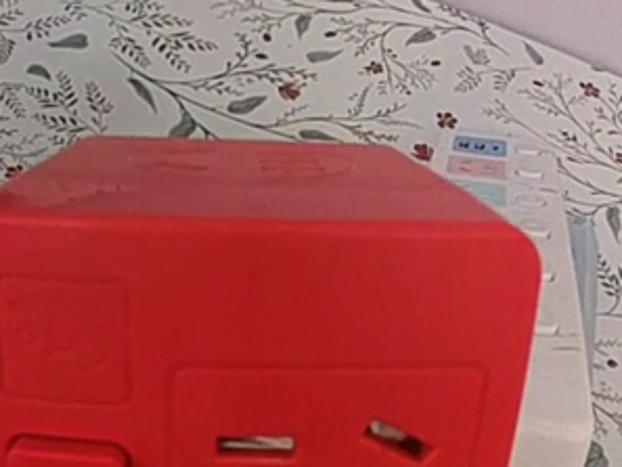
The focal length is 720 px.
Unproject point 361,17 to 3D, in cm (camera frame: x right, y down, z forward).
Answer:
(4.4, -17.7, 57.2)

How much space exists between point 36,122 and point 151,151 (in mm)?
410

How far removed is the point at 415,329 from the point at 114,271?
0.03 m

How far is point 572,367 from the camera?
0.706 ft

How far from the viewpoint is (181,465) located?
6.7cm

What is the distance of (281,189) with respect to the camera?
76 mm

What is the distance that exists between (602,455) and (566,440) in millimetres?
214

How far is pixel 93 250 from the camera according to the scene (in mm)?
61

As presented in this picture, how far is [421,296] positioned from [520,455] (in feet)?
0.51

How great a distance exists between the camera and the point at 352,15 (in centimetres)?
57.3

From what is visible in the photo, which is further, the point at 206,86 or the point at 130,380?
the point at 206,86

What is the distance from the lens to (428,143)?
1.635 feet

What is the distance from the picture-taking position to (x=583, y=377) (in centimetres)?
21.2

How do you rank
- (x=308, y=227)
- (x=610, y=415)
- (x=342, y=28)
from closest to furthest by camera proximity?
(x=308, y=227) → (x=610, y=415) → (x=342, y=28)

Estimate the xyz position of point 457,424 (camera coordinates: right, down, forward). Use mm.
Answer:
(15, 19, 69)

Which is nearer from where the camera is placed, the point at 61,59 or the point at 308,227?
the point at 308,227

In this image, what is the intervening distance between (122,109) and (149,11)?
0.11 m

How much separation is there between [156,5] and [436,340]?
1.768ft

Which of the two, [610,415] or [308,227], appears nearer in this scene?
[308,227]

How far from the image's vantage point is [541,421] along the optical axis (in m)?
0.20

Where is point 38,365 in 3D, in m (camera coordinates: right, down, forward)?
(-0.025, 0.013, 0.063)

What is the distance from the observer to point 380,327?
6.6 cm

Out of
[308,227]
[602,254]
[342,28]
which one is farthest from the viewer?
[342,28]
